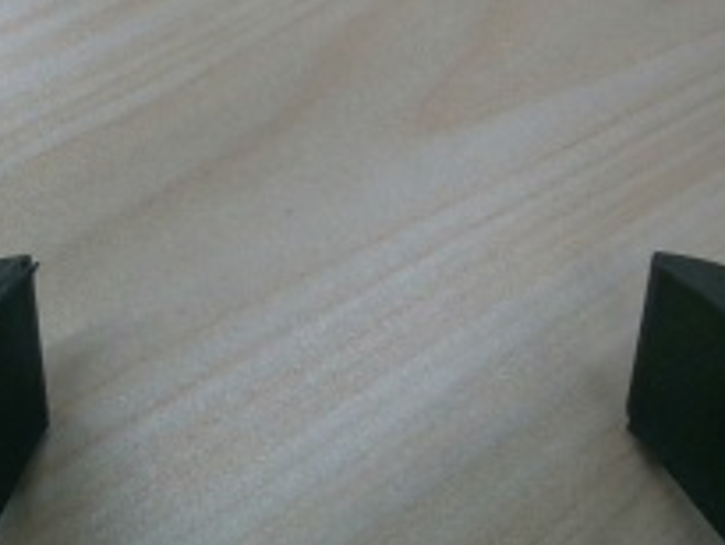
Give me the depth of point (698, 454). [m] 0.086 metres
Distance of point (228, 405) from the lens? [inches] 4.2 inches
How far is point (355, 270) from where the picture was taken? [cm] 11.8 centimetres
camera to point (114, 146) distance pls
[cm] 12.2 centimetres
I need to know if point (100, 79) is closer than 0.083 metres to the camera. no
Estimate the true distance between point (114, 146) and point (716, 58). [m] 0.108 metres
